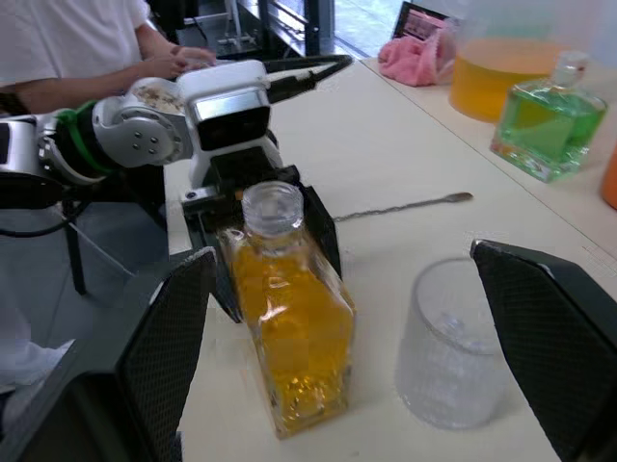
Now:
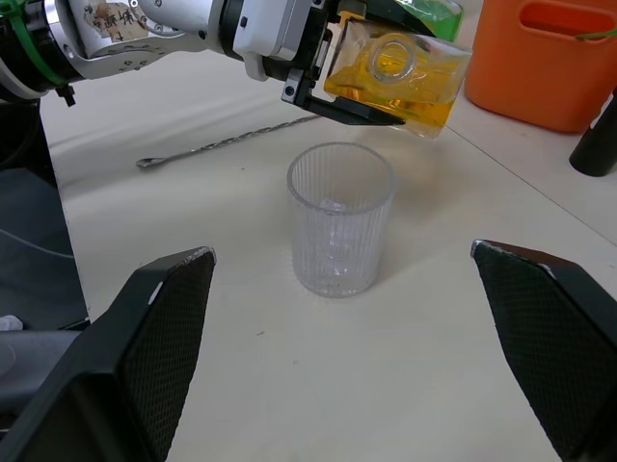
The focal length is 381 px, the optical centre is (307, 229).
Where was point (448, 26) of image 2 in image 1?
[587, 121]
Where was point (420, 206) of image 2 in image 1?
hidden
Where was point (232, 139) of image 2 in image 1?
[340, 218]
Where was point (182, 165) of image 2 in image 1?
hidden
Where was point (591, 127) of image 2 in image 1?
out of view
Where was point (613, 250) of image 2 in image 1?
out of view
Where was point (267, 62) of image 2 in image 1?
moved
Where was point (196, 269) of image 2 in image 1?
on the gripper
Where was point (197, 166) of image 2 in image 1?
hidden
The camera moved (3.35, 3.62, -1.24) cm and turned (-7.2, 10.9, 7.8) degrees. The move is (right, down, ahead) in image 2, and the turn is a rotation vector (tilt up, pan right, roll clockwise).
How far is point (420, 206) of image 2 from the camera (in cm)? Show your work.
In image 1: hidden, so can't triangulate
Depth ≈ 34.4 cm
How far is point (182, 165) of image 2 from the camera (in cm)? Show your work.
In image 1: hidden, so can't triangulate
Depth ≈ 38.0 cm
